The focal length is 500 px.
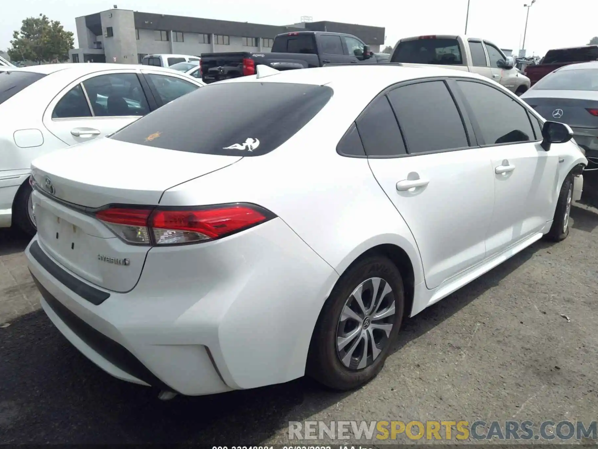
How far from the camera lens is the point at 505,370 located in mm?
2849

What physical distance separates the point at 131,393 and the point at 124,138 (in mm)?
1381

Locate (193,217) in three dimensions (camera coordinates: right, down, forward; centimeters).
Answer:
(-41, -3, 190)

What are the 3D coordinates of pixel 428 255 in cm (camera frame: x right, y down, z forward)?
(75, 18, 286)

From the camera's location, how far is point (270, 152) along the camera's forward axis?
2.22 meters

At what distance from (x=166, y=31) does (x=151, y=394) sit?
5560 cm

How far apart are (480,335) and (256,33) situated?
58.6 m

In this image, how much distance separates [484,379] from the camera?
9.10 feet

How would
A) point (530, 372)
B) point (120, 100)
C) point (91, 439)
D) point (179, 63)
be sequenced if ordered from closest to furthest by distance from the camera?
point (91, 439)
point (530, 372)
point (120, 100)
point (179, 63)

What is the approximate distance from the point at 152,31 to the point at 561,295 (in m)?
55.0

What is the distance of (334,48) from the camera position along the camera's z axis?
12.8m

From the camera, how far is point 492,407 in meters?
2.54

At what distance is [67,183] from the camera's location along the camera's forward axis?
7.26ft

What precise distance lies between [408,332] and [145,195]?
2.05 m

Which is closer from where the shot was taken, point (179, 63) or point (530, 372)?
point (530, 372)

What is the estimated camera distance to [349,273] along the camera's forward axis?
2.36m

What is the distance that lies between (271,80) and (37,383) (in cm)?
217

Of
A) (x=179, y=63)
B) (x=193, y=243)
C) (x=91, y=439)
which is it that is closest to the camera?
(x=193, y=243)

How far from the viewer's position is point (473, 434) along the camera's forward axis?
7.83 ft

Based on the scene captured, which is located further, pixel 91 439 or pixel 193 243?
pixel 91 439

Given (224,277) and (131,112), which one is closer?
(224,277)

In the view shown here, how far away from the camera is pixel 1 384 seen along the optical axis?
2.68 meters

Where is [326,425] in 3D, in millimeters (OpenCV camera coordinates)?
(133, 973, 2416)
